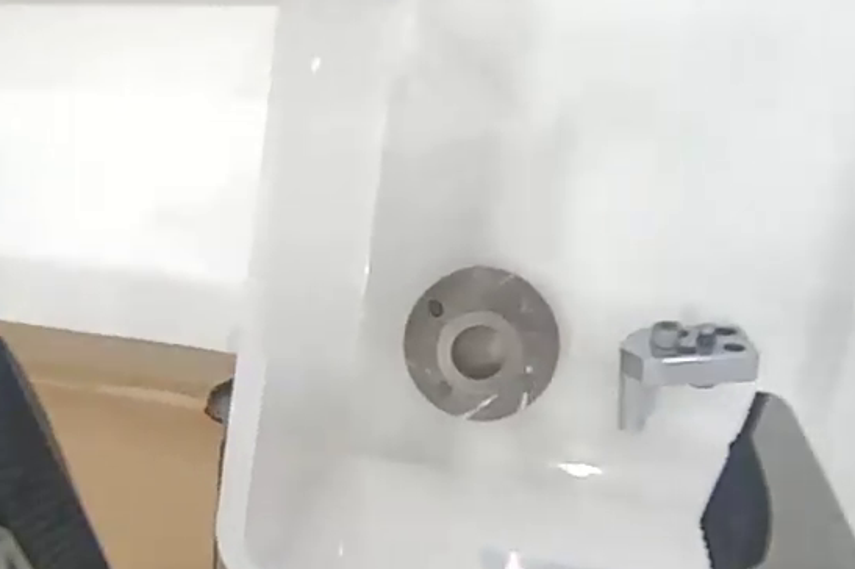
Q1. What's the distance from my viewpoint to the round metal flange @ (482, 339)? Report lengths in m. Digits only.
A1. 0.267

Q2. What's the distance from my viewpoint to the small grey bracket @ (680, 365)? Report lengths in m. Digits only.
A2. 0.238

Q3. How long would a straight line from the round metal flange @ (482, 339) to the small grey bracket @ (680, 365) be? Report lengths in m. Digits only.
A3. 0.065

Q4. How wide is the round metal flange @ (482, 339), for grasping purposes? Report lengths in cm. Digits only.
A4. 5.4

